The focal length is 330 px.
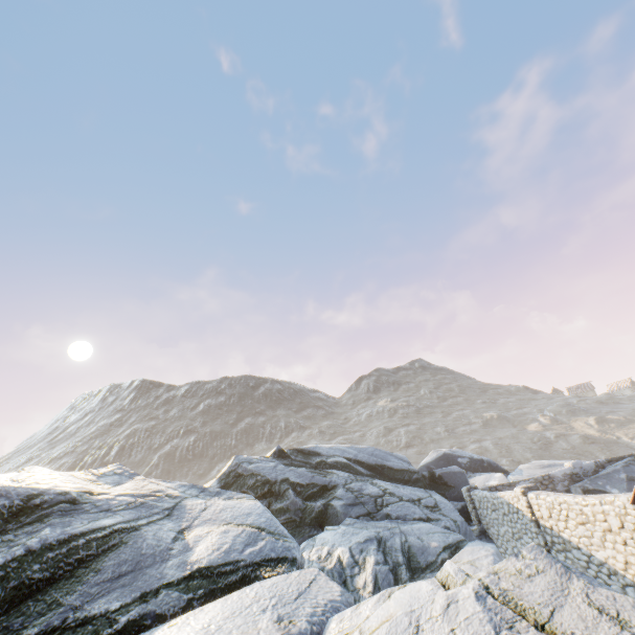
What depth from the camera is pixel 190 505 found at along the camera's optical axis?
1054cm

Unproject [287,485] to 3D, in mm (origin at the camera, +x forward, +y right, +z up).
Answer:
(16103, -1454, -8218)

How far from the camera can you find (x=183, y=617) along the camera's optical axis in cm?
561

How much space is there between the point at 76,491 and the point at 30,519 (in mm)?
1630

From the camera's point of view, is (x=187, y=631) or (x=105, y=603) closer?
(x=187, y=631)

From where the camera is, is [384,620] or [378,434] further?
[378,434]

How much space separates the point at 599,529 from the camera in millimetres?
9423

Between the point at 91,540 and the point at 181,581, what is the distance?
2616mm

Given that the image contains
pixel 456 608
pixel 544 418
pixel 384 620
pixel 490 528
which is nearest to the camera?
pixel 456 608

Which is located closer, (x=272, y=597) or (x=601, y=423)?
(x=272, y=597)

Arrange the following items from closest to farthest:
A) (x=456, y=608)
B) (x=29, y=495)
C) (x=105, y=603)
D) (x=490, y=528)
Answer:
(x=456, y=608), (x=105, y=603), (x=29, y=495), (x=490, y=528)

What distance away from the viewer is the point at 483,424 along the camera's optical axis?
2803 inches

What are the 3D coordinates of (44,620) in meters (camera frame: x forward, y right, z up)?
(5.62, -4.56, -5.11)

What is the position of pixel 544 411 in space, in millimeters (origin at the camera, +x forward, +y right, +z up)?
(72575, 49395, -21027)

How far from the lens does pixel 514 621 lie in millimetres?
3249

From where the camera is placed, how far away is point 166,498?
35.5 feet

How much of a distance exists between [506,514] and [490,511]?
1.75 m

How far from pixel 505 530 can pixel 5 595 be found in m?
17.3

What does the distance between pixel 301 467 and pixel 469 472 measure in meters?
16.0

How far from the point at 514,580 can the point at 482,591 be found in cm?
43

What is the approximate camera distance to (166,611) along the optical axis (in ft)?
19.9

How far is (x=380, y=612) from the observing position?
162 inches

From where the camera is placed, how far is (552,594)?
136 inches
